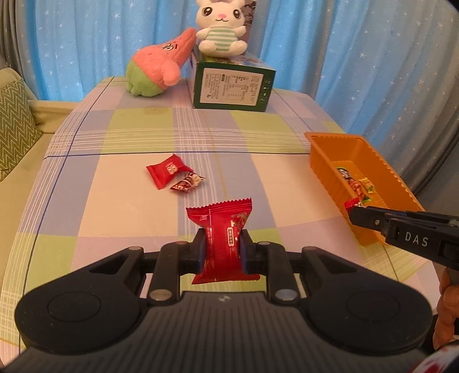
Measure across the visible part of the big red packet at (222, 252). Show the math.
Physical size ≈ 5.6 cm
Endpoints: (219, 202), (225, 281)
Apparent size = √((225 − 219)² + (281 − 202)²) = 79 px
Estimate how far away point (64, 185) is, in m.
0.290
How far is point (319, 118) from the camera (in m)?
0.628
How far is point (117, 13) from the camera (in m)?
0.588
